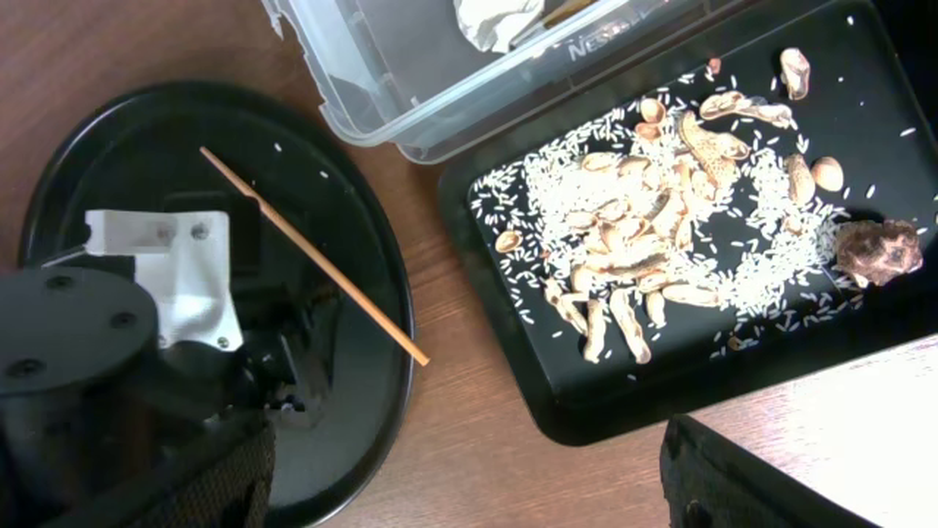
[INFO] fingertip-to-round black tray seen at <128, 162> lateral offset (centimetres): 28 to the left
[INFO] fingertip-to-shallow tray seen at <591, 401> lateral offset (centimetres): 8 to the right
[INFO] fingertip-to-chopstick seen at <279, 220> lateral offset (centimetres): 14 to the left
[INFO] the round black tray seen at <128, 162> distance to camera (centimetres): 39
[INFO] the shallow tray seen at <591, 401> approach depth from the fingertips (centimetres): 18
